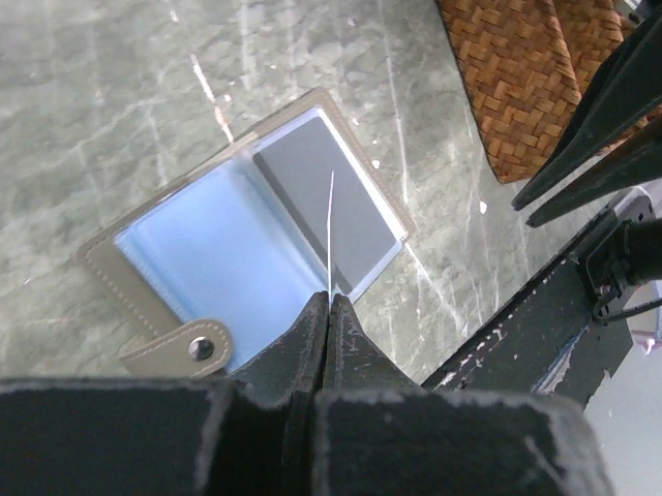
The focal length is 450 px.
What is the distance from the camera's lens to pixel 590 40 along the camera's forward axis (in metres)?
0.359

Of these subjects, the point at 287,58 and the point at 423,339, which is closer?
the point at 287,58

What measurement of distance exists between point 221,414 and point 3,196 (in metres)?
0.179

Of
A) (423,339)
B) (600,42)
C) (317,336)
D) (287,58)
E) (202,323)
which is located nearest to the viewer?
(317,336)

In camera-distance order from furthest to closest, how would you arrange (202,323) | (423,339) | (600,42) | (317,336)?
(600,42) > (423,339) > (202,323) > (317,336)

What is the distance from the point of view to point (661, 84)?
135mm

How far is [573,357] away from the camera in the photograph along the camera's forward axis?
14.42 inches

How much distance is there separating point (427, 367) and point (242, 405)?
255 millimetres

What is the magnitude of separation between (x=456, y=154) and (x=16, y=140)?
0.263 metres

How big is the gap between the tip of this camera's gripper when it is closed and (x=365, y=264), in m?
0.100

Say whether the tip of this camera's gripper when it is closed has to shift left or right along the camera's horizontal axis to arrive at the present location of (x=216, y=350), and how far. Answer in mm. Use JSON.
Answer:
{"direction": "left", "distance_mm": 46}

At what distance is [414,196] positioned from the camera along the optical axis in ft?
0.963

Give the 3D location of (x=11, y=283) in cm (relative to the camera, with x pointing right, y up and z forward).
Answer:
(-11.6, -1.3, 16.7)

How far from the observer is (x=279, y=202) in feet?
0.728

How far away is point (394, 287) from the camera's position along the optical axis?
27.2 cm

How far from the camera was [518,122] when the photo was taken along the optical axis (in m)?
0.317

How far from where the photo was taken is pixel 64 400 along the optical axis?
34 millimetres

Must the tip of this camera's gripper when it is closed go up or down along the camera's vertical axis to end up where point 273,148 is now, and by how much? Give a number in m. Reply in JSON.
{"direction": "up", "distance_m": 0.068}

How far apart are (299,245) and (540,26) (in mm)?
220

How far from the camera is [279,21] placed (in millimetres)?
254

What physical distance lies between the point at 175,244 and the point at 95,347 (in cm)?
5.0

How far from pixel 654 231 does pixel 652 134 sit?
1.101 ft

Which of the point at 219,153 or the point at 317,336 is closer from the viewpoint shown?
the point at 317,336

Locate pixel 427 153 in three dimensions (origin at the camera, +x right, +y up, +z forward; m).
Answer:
(0.067, 0.066, 0.308)

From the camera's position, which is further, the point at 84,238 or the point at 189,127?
the point at 189,127

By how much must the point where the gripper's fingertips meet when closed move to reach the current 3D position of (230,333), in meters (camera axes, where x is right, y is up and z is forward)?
(-0.041, -0.016, 0.032)

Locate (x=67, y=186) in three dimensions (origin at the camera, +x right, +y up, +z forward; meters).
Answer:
(-0.105, 0.024, 0.182)
